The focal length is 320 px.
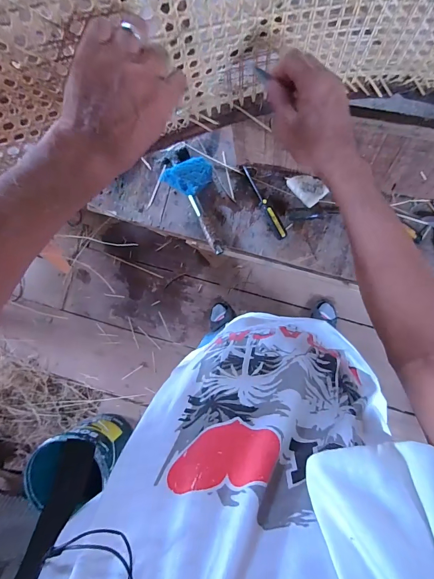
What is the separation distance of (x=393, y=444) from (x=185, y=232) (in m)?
0.58

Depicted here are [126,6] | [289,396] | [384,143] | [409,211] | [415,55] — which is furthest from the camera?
[409,211]

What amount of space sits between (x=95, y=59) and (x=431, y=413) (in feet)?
1.35

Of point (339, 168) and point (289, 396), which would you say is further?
point (339, 168)

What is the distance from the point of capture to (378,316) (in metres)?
0.33

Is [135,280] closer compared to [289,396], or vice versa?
[289,396]

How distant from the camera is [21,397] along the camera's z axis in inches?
63.54

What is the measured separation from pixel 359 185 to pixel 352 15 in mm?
216

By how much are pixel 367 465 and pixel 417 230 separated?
56.7 cm

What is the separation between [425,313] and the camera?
0.984 ft

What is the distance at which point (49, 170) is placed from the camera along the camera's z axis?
0.29 metres

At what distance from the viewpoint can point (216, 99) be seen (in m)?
0.45

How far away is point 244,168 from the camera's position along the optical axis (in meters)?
0.65

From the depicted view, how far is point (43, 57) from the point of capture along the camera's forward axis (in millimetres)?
344

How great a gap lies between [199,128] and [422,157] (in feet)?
1.18

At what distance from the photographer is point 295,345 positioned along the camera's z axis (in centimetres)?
37.5

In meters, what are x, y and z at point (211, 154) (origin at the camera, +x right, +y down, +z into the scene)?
(-0.004, -0.279, 0.680)

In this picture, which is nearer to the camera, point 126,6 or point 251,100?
point 126,6

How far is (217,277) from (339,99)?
109.8cm

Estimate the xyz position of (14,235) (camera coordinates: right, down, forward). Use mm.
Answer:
(-158, -42, 279)

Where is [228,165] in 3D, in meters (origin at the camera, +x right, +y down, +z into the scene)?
(0.029, -0.253, 0.670)

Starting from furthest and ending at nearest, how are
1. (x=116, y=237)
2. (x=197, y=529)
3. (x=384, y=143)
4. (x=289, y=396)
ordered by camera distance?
(x=116, y=237), (x=384, y=143), (x=289, y=396), (x=197, y=529)

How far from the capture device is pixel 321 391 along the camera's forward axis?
333 mm
